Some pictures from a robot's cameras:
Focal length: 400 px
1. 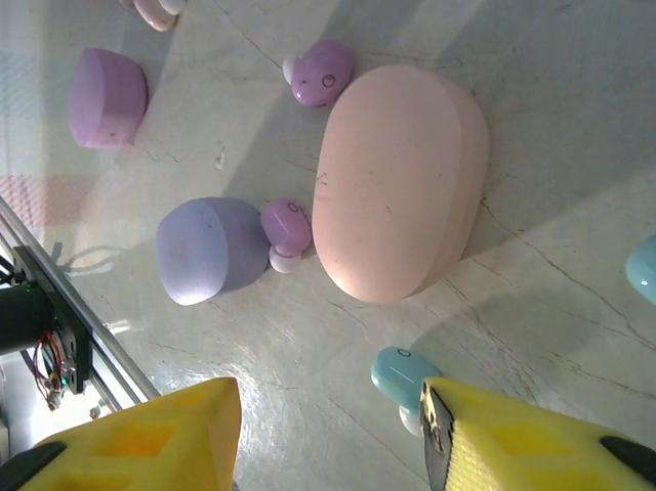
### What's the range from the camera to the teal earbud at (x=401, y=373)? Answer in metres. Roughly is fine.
Its depth is about 0.12 m.

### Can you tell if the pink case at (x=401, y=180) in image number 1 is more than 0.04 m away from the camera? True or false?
True.

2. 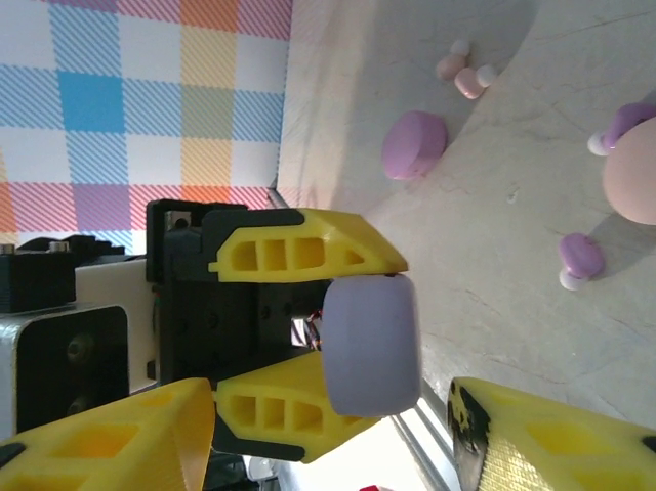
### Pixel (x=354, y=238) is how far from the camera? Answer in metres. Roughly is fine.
I'd say 0.13 m.

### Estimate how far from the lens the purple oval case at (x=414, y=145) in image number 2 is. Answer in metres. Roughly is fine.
Looks like 0.29 m.

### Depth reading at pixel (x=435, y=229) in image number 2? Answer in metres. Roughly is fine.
Its depth is about 0.30 m.

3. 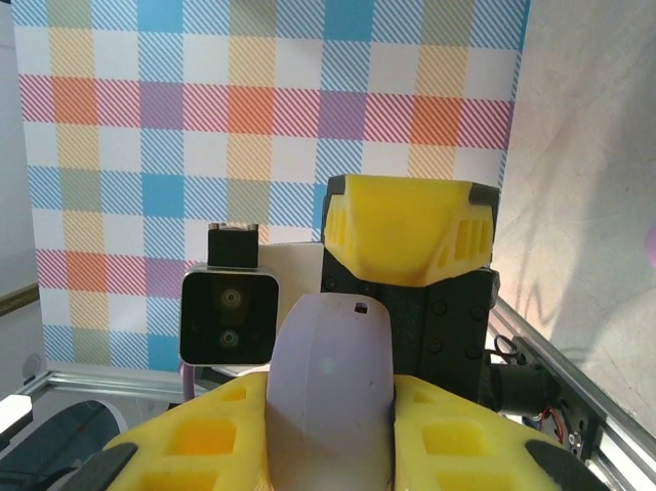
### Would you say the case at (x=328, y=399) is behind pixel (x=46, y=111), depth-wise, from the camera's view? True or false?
False.

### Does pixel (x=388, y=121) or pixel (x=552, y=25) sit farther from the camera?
The farther one is pixel (x=388, y=121).

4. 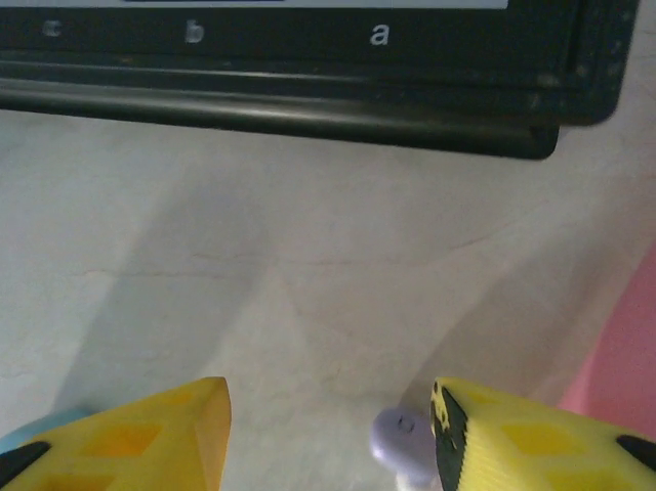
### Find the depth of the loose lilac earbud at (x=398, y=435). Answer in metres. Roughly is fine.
Roughly 0.11 m from the viewpoint.

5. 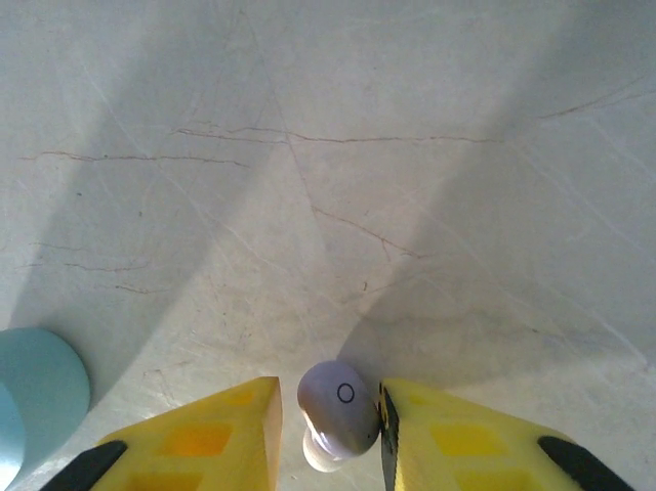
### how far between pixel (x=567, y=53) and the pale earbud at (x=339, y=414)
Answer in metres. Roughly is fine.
About 0.08 m apart.

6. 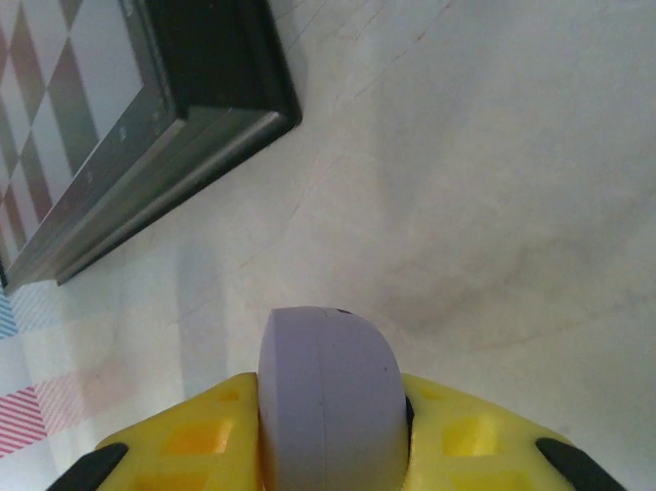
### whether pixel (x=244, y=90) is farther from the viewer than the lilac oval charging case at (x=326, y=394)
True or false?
True.

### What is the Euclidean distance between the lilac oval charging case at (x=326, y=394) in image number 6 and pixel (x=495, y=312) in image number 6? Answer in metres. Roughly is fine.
Best guess: 0.05 m.

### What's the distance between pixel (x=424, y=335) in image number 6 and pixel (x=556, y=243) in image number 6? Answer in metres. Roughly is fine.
Just about 0.04 m.

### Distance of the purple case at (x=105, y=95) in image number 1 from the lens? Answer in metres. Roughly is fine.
About 0.20 m from the camera.

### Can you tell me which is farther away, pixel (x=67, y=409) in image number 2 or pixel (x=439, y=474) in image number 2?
I'd go with pixel (x=439, y=474) in image number 2.

